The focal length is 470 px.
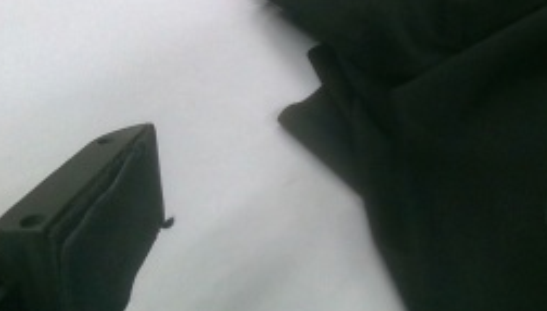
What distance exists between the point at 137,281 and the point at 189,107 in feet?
0.21

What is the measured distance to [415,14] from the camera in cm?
18.7

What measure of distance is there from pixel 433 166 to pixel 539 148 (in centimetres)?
4.4

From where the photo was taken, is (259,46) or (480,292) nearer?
(480,292)

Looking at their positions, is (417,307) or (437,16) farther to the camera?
(437,16)

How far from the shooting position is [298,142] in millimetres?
176

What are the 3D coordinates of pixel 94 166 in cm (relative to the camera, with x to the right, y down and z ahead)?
(-3.0, 0.2, 8.1)

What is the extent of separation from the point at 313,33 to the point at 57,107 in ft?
0.35

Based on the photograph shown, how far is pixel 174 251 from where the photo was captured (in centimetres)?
15.4

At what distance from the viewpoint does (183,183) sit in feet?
0.54

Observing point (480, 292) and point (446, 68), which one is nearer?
point (480, 292)

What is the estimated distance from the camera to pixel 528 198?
16.6 cm

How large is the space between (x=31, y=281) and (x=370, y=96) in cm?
14.4

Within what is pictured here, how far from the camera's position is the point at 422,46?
0.615ft

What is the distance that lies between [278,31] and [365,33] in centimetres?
3.8

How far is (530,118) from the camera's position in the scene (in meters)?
0.18

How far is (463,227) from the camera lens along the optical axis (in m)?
0.16

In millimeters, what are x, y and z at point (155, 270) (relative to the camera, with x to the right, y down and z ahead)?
(-36, 35, 150)

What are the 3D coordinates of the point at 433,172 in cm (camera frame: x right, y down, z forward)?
(5.9, 0.6, 17.0)

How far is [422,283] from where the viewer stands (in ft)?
0.50

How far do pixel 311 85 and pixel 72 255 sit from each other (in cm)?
13.6
